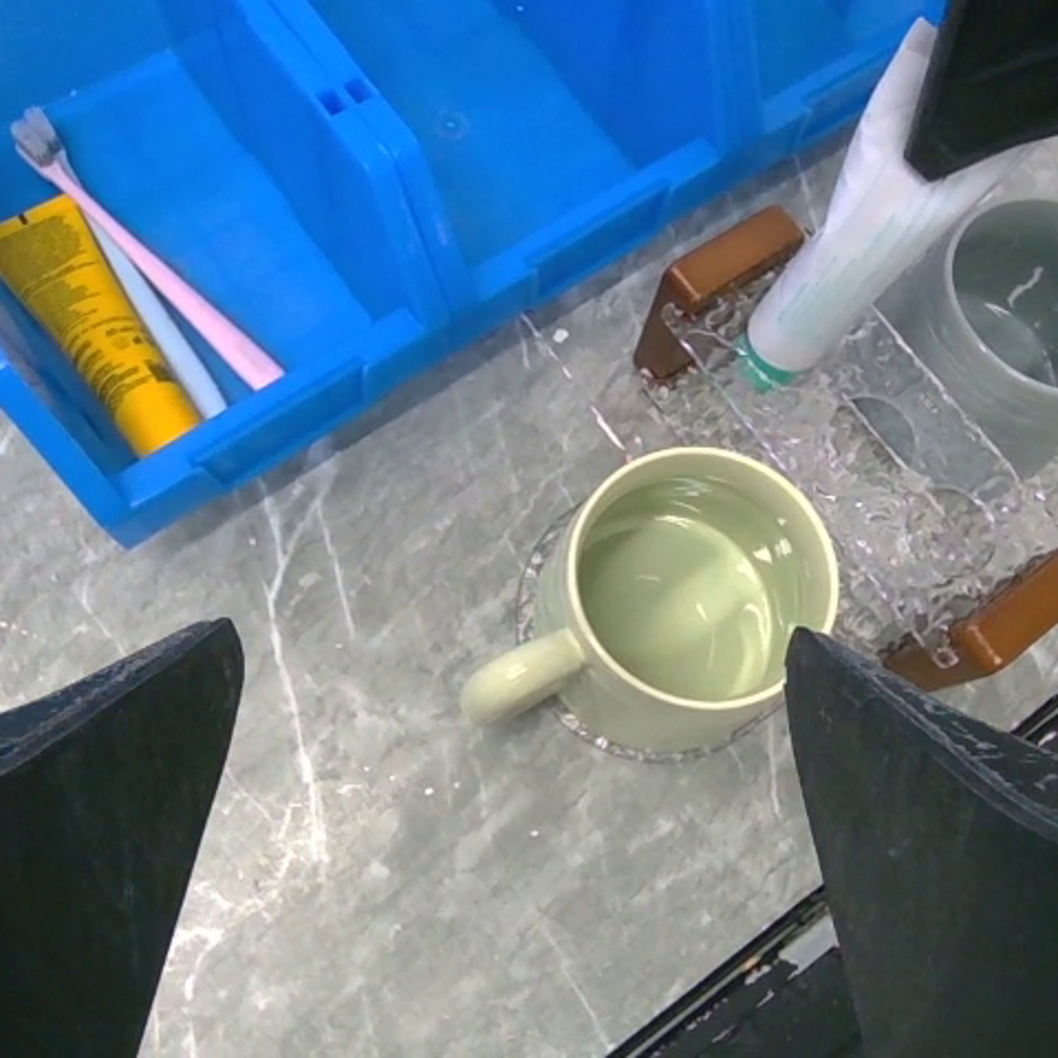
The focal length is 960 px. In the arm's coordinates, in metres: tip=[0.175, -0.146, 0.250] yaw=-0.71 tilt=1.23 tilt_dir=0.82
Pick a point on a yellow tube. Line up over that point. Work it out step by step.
Yellow tube: at (40, 252)
Going straight down, the gripper lands at: (467, 783)
Gap right in the image ≈ -0.193 m
Gap up in the image ≈ 0.217 m
Image right, in the arm's axes = (cos(yaw), sin(yaw)) = (cos(-0.71), sin(-0.71)) = (0.758, -0.652)
Image up, in the arm's axes = (-sin(yaw), cos(yaw)) = (0.652, 0.758)
Move = gap right * image right + gap up * image up = -0.193 * (0.758, -0.652) + 0.217 * (0.652, 0.758) = (-0.005, 0.290) m
Goal = tip + move = (0.175, -0.146) + (-0.005, 0.290) = (0.170, 0.144) m
Length of the move = sqrt((-0.005)^2 + 0.290^2) = 0.290 m
Already lined up (within 0.02 m)? 0.290 >= 0.02, so no
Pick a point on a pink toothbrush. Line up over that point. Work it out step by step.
Pink toothbrush: at (40, 148)
Going straight down, the gripper lands at: (467, 783)
Gap right in the image ≈ -0.198 m
Gap up in the image ≈ 0.264 m
Image right, in the arm's axes = (cos(yaw), sin(yaw)) = (cos(-0.71), sin(-0.71)) = (0.758, -0.652)
Image up, in the arm's axes = (-sin(yaw), cos(yaw)) = (0.652, 0.758)
Move = gap right * image right + gap up * image up = -0.198 * (0.758, -0.652) + 0.264 * (0.652, 0.758) = (0.022, 0.329) m
Goal = tip + move = (0.175, -0.146) + (0.022, 0.329) = (0.197, 0.183) m
Length of the move = sqrt(0.022^2 + 0.329^2) = 0.330 m
Already lined up (within 0.02 m)? 0.330 >= 0.02, so no
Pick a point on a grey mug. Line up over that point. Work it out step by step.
Grey mug: at (1034, 309)
Going straight down, the gripper lands at: (467, 783)
Gap right in the image ≈ 0.251 m
Gap up in the image ≈ 0.212 m
Image right, in the arm's axes = (cos(yaw), sin(yaw)) = (cos(-0.71), sin(-0.71)) = (0.758, -0.652)
Image up, in the arm's axes = (-sin(yaw), cos(yaw)) = (0.652, 0.758)
Move = gap right * image right + gap up * image up = 0.251 * (0.758, -0.652) + 0.212 * (0.652, 0.758) = (0.328, -0.003) m
Goal = tip + move = (0.175, -0.146) + (0.328, -0.003) = (0.503, -0.149) m
Length of the move = sqrt(0.328^2 + (-0.003)^2) = 0.328 m
Already lined up (within 0.02 m)? 0.328 >= 0.02, so no
